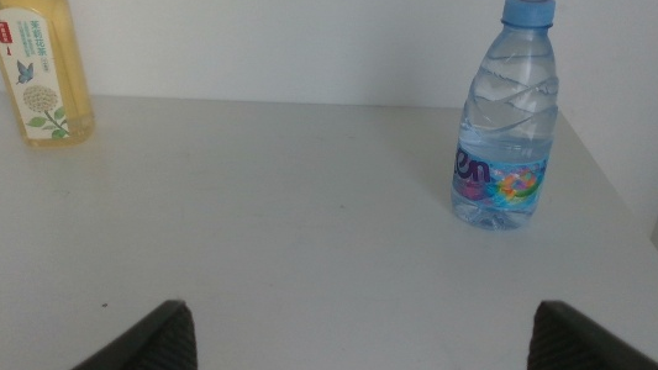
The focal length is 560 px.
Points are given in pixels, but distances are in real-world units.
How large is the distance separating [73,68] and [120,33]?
0.361 ft

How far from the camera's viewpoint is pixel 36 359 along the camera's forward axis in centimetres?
32.0

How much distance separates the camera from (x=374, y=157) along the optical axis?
21.17 inches

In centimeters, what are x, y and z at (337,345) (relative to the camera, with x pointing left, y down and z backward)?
(-0.5, 9.6, -33.2)

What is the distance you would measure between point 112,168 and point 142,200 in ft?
0.225

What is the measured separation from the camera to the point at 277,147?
552mm

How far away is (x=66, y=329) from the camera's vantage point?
0.339m

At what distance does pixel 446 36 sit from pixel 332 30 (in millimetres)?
119

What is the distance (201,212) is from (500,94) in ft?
0.802

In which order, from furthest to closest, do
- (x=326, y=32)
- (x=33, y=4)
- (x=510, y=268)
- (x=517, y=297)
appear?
(x=326, y=32)
(x=33, y=4)
(x=510, y=268)
(x=517, y=297)

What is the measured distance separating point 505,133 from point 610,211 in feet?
0.470

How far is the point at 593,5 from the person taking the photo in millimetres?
551

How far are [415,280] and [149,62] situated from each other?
0.409 meters

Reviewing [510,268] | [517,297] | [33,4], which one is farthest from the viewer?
[33,4]

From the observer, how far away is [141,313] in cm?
35.2

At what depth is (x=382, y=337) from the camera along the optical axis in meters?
0.338

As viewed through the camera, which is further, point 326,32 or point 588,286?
point 326,32

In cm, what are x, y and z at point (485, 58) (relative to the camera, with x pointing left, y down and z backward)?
(-10.8, -8.7, -38.4)

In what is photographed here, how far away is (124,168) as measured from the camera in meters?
0.511

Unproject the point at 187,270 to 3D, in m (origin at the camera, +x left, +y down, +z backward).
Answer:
(0.098, 0.059, -0.388)

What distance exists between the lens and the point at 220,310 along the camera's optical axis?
0.356 metres

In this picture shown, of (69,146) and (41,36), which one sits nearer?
(41,36)

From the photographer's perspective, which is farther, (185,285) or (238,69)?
(238,69)
